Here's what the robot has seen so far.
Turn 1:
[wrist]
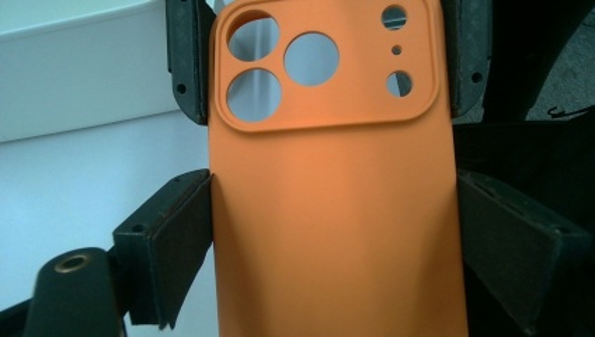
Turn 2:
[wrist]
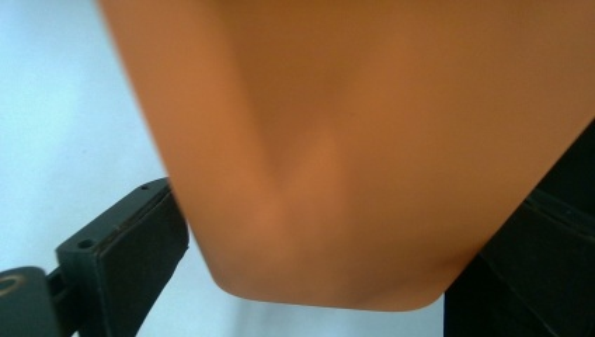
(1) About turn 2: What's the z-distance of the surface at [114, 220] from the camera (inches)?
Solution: 2.6 in
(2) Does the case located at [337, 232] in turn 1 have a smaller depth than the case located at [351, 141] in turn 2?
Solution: no
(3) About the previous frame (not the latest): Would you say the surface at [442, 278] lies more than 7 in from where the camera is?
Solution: no
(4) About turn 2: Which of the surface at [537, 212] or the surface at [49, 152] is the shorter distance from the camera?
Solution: the surface at [537, 212]
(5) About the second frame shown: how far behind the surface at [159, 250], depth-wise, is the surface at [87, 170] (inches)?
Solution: 3.5 in
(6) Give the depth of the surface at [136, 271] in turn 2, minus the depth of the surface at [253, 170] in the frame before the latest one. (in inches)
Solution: -1.1 in
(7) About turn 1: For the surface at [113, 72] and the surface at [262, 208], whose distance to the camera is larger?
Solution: the surface at [113, 72]
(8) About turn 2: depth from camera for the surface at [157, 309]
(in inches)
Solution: 5.7 in
